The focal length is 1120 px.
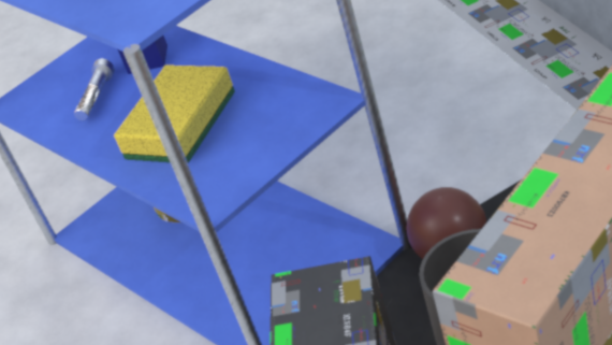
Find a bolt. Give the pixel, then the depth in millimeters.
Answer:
[93,87], 955 millimeters

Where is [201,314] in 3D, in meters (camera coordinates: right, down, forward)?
(-0.090, 0.122, 0.963)

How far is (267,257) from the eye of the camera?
3.270 feet

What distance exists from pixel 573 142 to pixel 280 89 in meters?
0.39

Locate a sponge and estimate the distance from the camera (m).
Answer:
(186,109), 0.871 m

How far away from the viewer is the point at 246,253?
3.308 feet

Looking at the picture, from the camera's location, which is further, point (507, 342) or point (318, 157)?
point (318, 157)

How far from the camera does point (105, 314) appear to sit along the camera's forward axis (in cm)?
100.1

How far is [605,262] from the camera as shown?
512 mm

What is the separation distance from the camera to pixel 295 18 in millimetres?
1306

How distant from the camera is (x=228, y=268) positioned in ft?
2.66

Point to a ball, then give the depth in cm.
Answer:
(441,217), 89.7 cm

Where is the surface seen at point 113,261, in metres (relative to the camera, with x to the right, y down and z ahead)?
(-0.180, 0.083, 1.045)

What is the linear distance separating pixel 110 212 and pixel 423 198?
0.34 metres

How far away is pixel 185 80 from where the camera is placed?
903mm

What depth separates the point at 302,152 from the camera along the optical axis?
837 millimetres

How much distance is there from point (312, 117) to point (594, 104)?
32.9 cm

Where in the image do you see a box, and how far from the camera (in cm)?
(601, 286), 51.6 cm

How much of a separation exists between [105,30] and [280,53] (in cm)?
54.8
